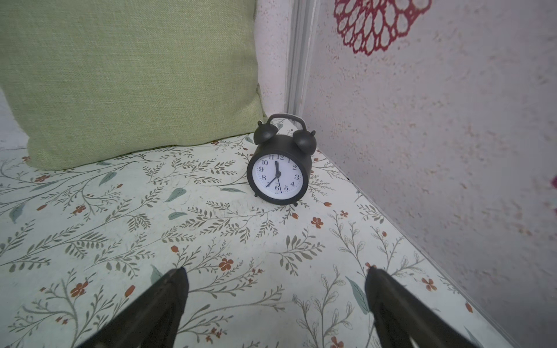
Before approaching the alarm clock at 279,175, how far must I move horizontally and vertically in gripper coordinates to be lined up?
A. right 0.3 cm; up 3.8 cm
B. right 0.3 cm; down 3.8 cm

B. right 0.3 cm; down 3.8 cm

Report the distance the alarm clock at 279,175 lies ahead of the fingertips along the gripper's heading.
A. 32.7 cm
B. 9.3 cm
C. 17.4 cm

C. 17.4 cm

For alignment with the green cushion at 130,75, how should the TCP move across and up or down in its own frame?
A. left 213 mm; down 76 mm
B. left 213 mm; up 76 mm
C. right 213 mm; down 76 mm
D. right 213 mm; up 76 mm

B. left 213 mm; up 76 mm

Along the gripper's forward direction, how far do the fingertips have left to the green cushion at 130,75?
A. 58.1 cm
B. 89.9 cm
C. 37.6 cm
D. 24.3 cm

D. 24.3 cm

